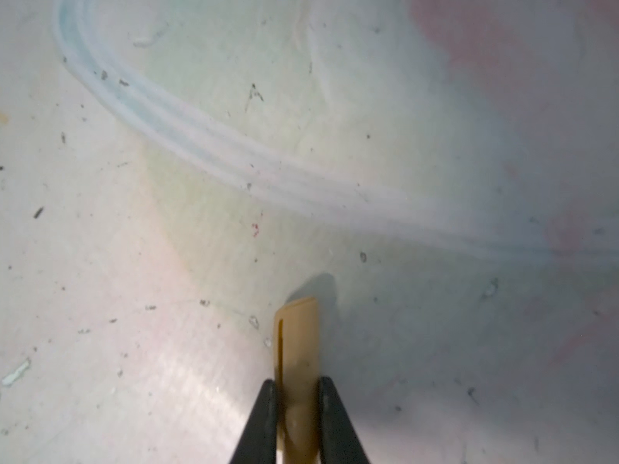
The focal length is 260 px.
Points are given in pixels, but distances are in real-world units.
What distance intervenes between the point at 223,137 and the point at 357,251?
0.217 feet

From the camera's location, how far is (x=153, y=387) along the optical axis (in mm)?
100

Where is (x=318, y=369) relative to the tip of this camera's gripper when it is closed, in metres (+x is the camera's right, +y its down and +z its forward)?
(0.010, -0.005, 0.007)

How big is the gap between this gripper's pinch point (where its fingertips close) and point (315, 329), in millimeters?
23

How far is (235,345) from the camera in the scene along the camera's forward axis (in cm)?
9.9

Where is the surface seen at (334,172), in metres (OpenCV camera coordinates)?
(0.009, -0.021, 0.100)

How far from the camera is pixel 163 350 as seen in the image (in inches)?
3.93

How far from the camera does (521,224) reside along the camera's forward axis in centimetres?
9.9

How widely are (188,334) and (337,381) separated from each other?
61mm

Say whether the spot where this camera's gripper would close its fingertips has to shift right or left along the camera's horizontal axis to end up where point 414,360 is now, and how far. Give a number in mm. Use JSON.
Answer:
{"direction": "right", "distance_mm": 46}

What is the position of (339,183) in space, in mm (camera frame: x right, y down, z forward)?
(11, -17, 100)

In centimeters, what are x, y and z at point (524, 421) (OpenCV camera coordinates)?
(7.9, 6.5, 9.8)

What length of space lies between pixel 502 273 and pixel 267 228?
0.087 metres

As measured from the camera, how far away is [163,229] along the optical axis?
10.1 cm

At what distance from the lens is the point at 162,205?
0.101 m

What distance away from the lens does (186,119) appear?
0.102 m

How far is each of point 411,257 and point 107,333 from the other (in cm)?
12.4

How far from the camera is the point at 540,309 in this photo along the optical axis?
0.324ft

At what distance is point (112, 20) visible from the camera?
103mm

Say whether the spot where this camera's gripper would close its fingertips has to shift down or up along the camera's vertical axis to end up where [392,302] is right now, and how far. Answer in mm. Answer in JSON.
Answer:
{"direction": "up", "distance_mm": 29}

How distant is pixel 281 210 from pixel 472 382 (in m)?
0.093

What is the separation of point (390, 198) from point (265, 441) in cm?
8.2
